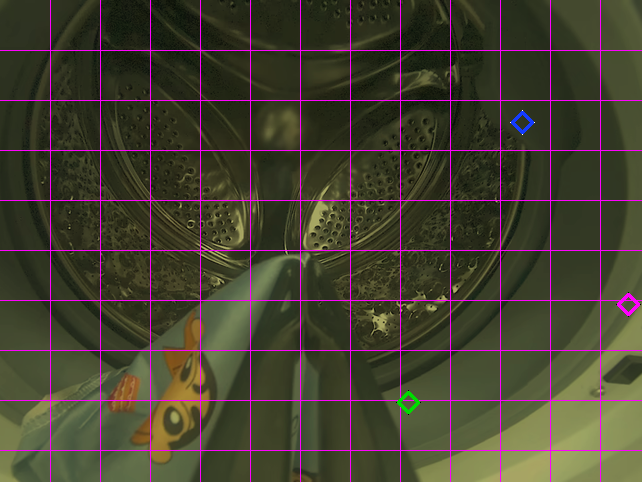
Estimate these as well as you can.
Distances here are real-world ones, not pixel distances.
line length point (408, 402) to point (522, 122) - 8.1 inches
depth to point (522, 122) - 6.2 inches
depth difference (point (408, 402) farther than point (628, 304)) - 3.6 inches
